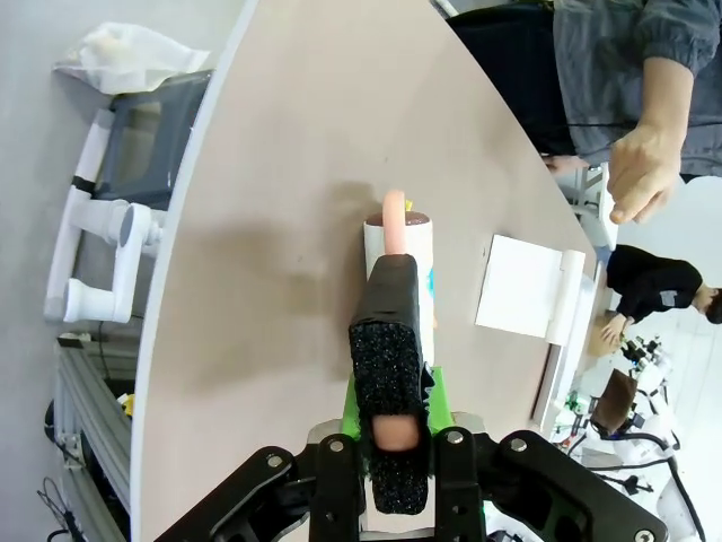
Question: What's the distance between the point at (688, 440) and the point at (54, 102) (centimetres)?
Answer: 468.7 centimetres.

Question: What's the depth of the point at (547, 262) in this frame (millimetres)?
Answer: 432 millimetres.

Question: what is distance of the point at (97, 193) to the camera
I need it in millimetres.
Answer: 773 millimetres.

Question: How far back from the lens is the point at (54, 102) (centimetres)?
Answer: 62.6 centimetres.

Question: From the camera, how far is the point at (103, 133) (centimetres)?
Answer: 74.4 centimetres.

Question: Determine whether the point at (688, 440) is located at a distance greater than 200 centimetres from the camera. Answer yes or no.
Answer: Yes.

